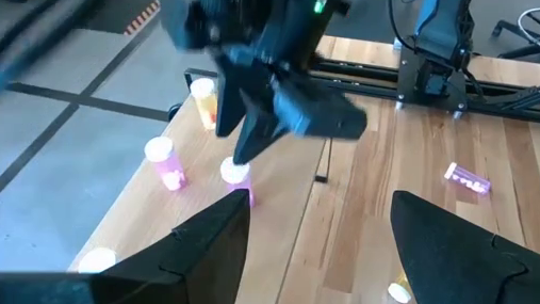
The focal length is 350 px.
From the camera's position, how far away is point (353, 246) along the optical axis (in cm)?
47.2

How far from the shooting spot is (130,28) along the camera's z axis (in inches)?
96.82

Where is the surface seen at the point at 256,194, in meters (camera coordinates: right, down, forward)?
(-0.014, 0.044, 0.365)

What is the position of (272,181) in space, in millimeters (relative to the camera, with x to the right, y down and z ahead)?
(3, 32, 372)

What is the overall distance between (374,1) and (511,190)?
2.016 metres

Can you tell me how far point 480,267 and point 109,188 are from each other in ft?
5.647

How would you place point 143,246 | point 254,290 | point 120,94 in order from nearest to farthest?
1. point 254,290
2. point 143,246
3. point 120,94

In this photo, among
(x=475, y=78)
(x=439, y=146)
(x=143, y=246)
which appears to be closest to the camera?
(x=143, y=246)

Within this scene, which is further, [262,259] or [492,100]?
[492,100]

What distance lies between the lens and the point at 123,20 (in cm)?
252.7

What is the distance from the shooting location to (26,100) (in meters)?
2.044

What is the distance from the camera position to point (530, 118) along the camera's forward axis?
0.579 metres

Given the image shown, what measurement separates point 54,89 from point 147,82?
1.801 ft

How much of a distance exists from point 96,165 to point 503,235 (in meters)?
1.683

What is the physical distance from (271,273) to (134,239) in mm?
139

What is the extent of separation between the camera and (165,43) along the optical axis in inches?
90.69

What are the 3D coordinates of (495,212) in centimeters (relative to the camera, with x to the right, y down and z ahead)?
(33.2, 8.9, 48.1)

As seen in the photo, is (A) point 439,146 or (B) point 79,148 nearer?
(A) point 439,146

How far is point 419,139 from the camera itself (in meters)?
0.580

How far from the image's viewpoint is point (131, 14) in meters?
2.574

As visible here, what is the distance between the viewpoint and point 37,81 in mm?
2158

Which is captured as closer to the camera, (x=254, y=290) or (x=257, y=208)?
(x=254, y=290)

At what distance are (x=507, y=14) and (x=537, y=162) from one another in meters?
2.193
